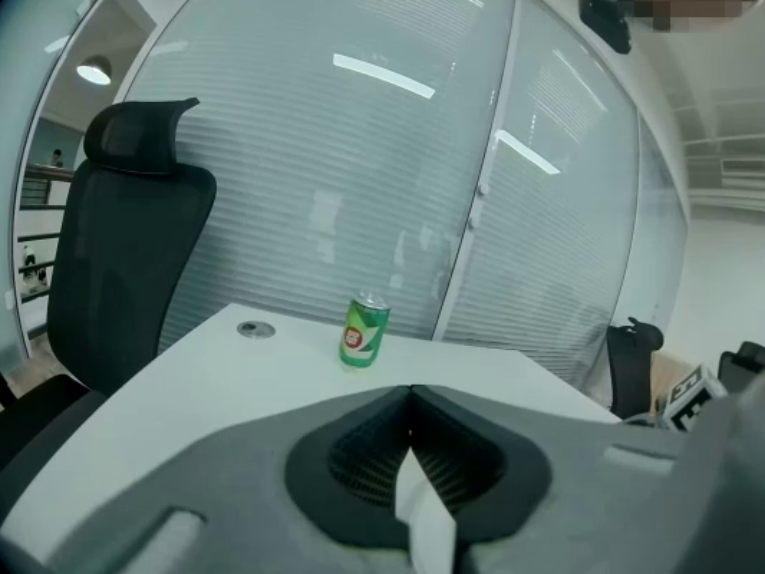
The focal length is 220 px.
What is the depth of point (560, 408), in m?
0.35
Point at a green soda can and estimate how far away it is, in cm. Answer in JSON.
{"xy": [366, 329], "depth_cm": 31.7}
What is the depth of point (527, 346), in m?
0.76
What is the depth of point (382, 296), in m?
0.55
